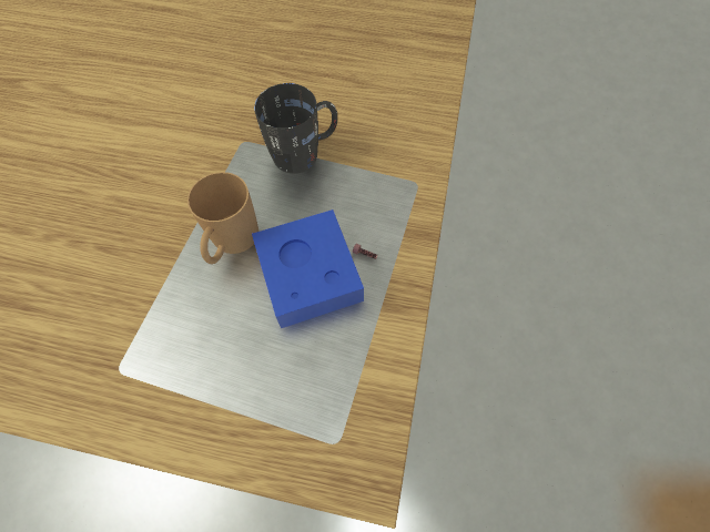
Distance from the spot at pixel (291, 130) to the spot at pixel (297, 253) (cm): 17.7
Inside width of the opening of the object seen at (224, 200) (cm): 7.8
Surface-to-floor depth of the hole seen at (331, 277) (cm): 0.5
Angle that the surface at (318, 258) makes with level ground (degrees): 0
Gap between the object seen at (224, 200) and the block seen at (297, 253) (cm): 0.7
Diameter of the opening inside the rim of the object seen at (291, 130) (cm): 8.9
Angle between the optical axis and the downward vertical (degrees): 27
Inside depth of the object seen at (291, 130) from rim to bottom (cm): 10.9
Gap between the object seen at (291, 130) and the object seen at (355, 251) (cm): 16.4
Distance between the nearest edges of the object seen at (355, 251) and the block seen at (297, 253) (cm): 1.0
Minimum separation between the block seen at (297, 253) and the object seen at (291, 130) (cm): 11.0
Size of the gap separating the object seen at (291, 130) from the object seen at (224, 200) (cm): 8.6
